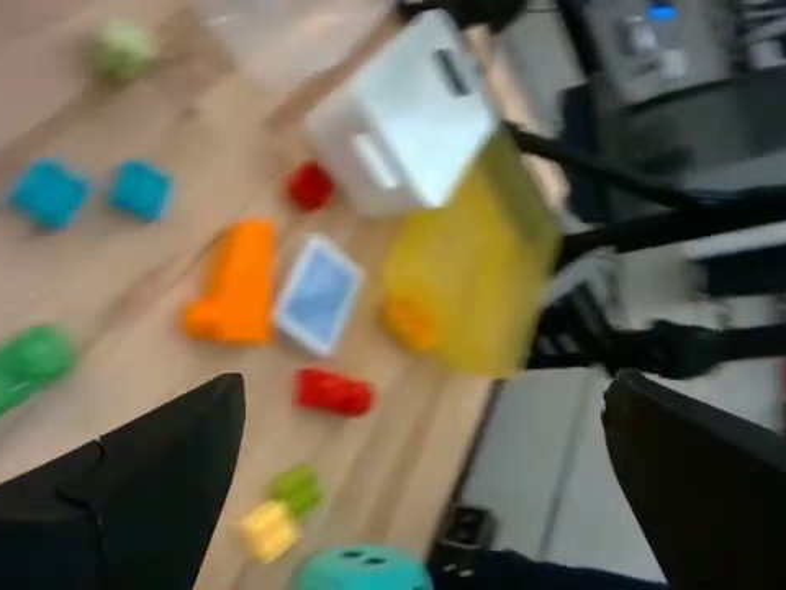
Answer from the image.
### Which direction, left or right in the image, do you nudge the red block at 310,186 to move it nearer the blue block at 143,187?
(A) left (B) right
(A) left

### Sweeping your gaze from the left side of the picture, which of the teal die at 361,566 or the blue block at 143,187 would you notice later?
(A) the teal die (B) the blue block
(A) the teal die

